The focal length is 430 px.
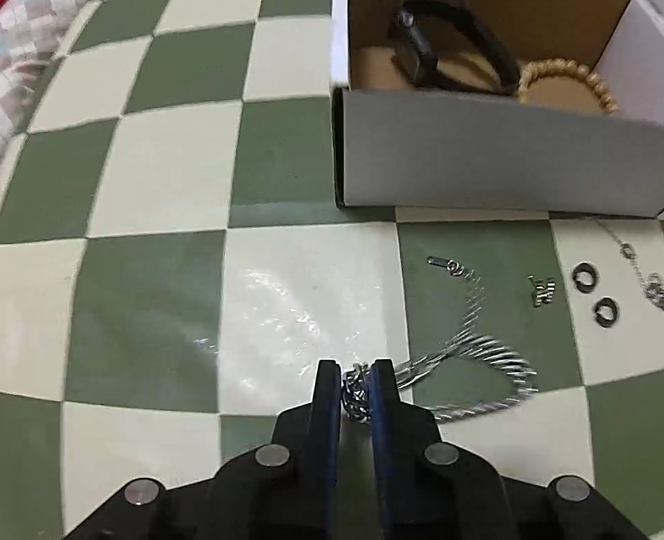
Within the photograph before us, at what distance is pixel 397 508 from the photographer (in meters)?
0.06

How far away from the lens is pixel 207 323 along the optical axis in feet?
0.55

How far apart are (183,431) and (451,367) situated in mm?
108

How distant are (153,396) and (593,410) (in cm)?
18.2

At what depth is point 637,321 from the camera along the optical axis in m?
0.16

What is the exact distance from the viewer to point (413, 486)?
68 millimetres

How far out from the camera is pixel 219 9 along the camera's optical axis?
0.25 metres

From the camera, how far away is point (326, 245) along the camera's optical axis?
180 mm

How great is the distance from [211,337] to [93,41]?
251 millimetres

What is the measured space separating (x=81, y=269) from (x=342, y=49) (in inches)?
5.95

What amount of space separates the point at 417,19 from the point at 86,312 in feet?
0.75

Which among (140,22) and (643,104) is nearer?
(643,104)

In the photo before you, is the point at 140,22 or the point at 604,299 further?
the point at 140,22

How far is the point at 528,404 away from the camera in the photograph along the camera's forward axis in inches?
5.94

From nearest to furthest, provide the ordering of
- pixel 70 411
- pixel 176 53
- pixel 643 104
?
pixel 70 411, pixel 643 104, pixel 176 53

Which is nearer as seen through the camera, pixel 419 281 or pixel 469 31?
pixel 419 281

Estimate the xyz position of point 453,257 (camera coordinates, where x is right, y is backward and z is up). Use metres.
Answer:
(0.052, -0.176, 0.005)

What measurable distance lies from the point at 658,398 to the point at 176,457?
0.21 metres

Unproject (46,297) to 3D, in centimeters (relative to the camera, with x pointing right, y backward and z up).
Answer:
(-13.8, -17.2, -1.4)

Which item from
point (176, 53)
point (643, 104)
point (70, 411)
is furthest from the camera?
point (176, 53)

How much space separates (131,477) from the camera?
0.466 ft

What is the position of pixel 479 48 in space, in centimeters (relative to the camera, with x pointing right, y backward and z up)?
(8.0, -20.0, 12.1)

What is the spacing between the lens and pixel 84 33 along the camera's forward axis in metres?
0.26
